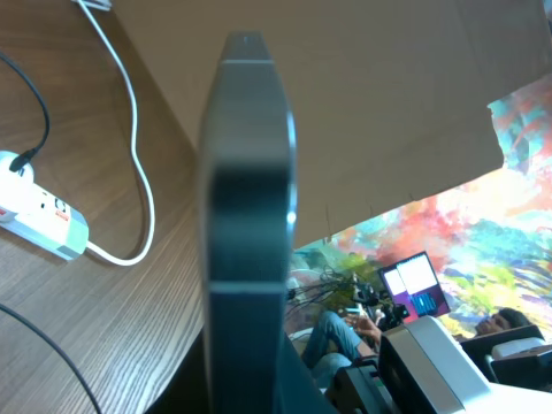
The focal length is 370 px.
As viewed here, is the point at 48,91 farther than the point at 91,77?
No

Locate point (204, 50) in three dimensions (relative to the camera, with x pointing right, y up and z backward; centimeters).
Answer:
(-16.3, 35.4, -82.8)

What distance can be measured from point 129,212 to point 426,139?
2.205 feet

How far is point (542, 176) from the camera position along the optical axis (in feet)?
7.65

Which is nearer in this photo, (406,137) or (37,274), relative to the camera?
(37,274)

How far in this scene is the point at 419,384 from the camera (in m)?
0.14

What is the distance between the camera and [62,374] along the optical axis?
0.39 metres

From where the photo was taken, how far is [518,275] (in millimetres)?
2583

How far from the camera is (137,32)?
83.0cm

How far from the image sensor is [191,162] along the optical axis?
885 millimetres

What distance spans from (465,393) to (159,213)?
0.61 meters

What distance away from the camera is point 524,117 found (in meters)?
2.22

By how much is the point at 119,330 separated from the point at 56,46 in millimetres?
466

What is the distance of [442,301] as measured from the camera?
8.290ft

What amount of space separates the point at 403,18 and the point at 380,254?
1957mm

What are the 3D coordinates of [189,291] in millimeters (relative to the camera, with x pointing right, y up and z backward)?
(-160, -155, -671)

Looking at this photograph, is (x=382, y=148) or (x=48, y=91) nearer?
(x=48, y=91)
